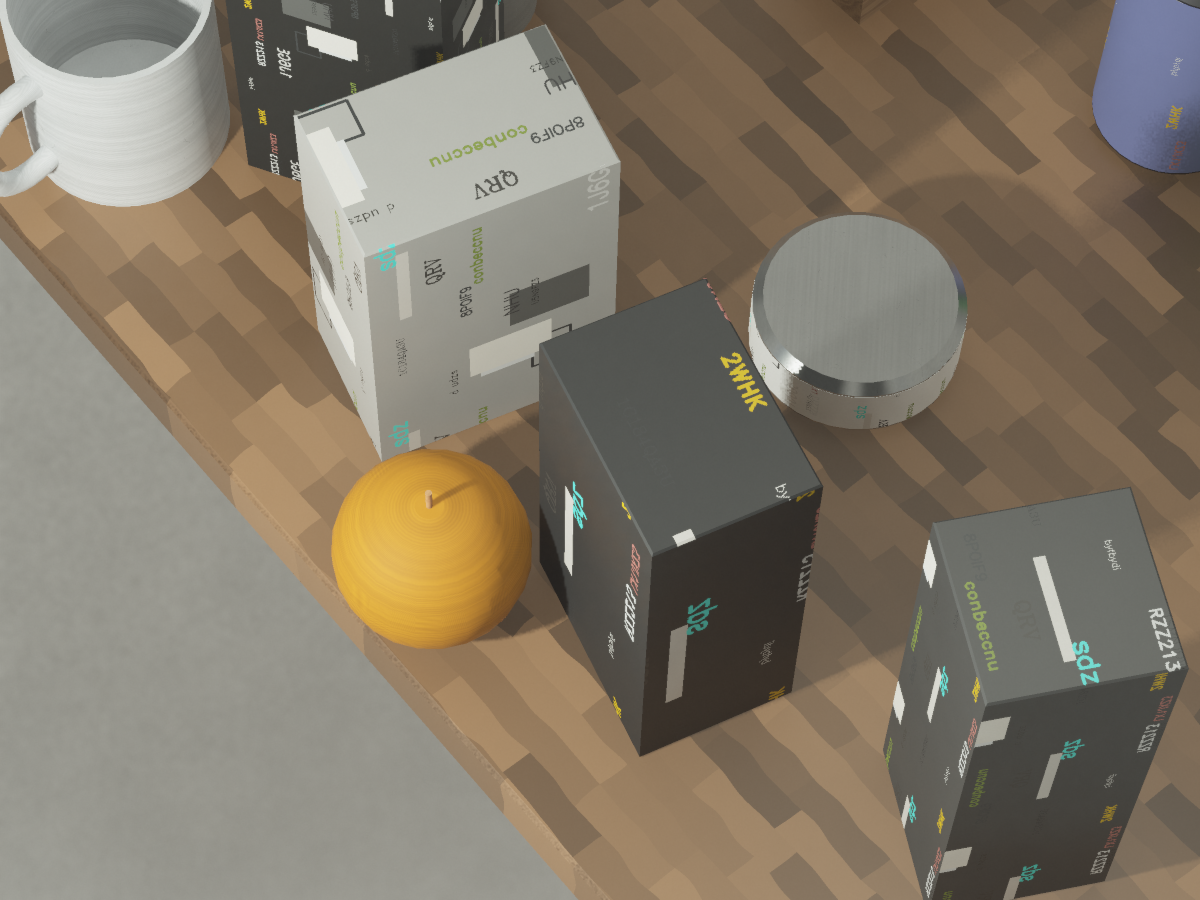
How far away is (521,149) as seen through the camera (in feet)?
4.010

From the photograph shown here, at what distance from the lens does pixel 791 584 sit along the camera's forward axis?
120.1cm

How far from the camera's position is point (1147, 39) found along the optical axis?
1334 mm

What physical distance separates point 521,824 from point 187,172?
308 mm

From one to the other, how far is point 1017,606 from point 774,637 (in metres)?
0.155

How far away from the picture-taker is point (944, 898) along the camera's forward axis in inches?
48.59

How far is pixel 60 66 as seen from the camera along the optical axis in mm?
1418

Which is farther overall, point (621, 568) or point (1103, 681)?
point (621, 568)

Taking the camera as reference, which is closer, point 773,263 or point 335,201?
point 335,201

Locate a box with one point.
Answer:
(457, 234)

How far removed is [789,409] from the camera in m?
1.349

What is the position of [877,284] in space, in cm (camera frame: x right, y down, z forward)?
(10.9, -6.5, 133.6)

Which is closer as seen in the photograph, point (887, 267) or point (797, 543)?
point (797, 543)

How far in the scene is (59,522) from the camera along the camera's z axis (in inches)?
86.96

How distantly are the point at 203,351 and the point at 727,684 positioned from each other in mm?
263

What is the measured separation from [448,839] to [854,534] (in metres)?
0.835

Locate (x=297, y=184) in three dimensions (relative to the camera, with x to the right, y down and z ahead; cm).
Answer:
(-12.5, -10.9, 139.6)

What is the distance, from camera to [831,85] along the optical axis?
142.4 cm
